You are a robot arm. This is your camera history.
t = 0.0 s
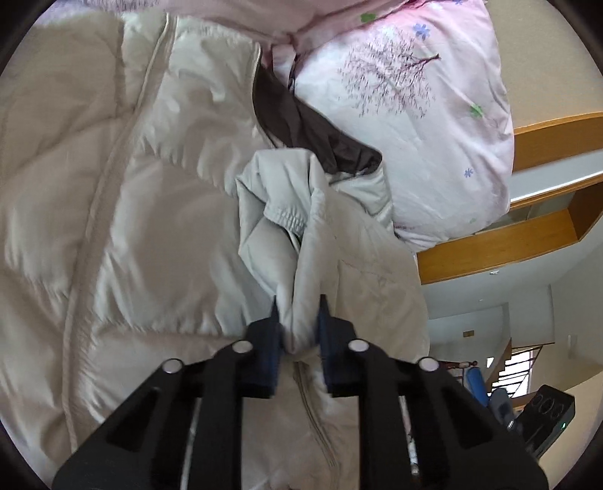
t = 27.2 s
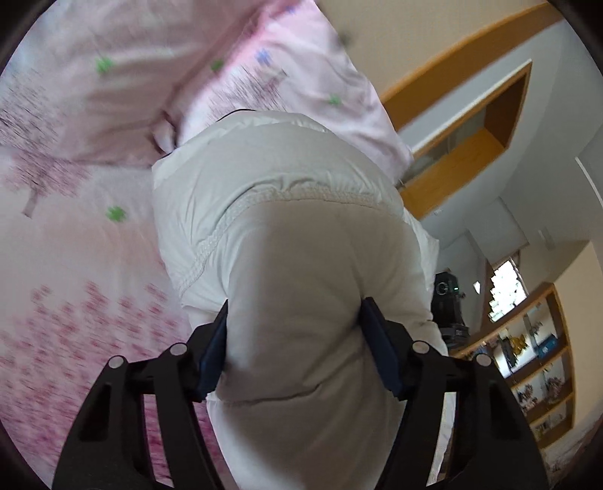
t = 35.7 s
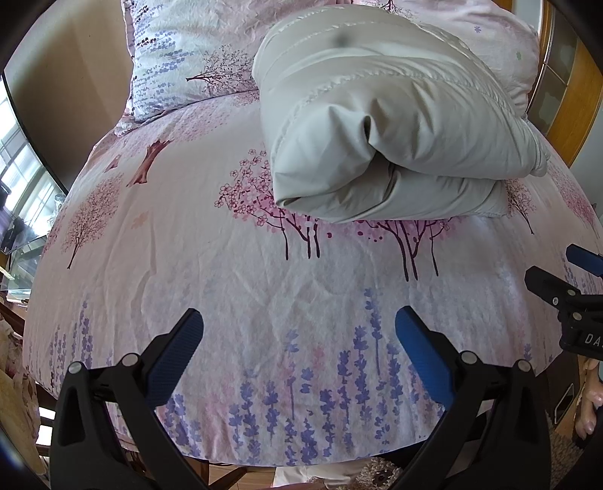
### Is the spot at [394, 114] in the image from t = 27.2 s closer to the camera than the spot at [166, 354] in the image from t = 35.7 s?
No.

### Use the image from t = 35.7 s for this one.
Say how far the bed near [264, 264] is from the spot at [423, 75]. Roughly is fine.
Approx. 0.16 metres.

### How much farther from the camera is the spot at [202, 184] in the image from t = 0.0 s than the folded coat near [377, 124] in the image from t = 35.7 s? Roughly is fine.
0.05 metres.

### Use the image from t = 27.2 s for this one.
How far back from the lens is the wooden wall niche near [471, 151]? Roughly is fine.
Approx. 1.48 metres.

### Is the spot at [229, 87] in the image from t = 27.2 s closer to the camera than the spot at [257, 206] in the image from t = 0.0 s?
No.

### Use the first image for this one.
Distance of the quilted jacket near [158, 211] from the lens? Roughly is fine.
Approx. 0.10 metres.

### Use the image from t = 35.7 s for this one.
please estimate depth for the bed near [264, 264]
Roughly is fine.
Approx. 0.16 metres.

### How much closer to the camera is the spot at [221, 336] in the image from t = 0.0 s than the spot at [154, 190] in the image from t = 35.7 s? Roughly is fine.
0.11 metres.

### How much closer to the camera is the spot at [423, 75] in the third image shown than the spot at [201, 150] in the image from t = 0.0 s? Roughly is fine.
0.06 metres.

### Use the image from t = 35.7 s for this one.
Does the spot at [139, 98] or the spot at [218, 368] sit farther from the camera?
The spot at [139, 98].

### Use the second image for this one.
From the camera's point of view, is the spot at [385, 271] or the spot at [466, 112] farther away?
The spot at [466, 112].

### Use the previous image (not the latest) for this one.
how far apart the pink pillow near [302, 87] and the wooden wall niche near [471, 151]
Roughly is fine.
Approx. 1.99 metres.

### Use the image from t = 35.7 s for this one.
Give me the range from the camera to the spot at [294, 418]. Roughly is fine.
Approx. 0.11 metres.

